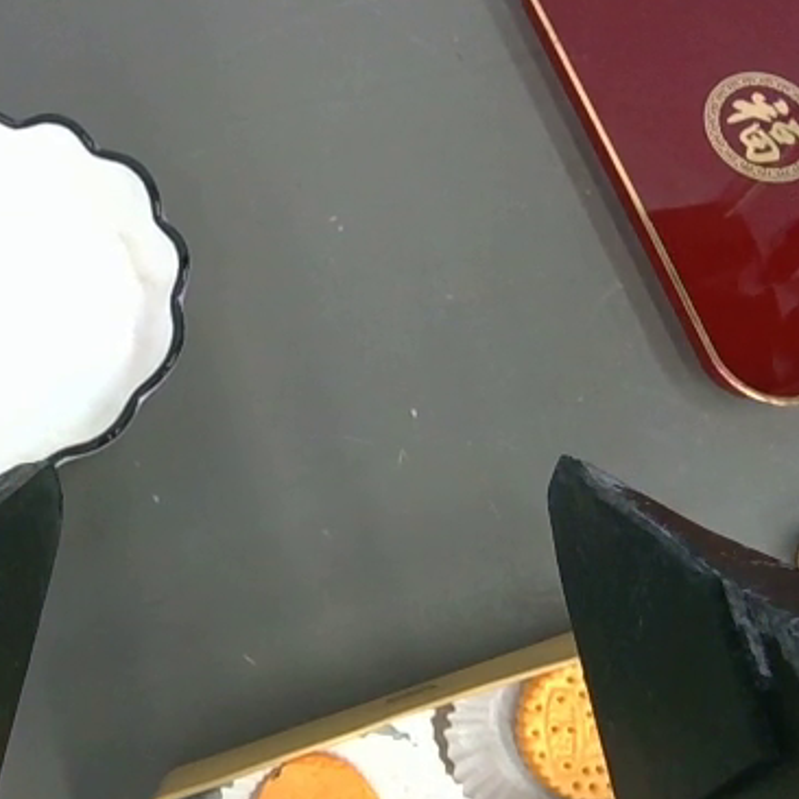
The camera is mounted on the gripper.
Prompt: From the camera, how far is the dotted orange cookie @ (557, 734), in metres? Roughly is fine.
Response: Roughly 0.29 metres

Prompt: Checking alignment with the dotted orange cookie @ (557, 734): does the arm go left or right?
Response: Right

Prompt: After a 0.2 metres push forward along its pointing axis, is the end effector still shy of the red tray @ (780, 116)?
Response: Yes

Prompt: Left of the end effector or right of it, where's the red tray?
Response: Right

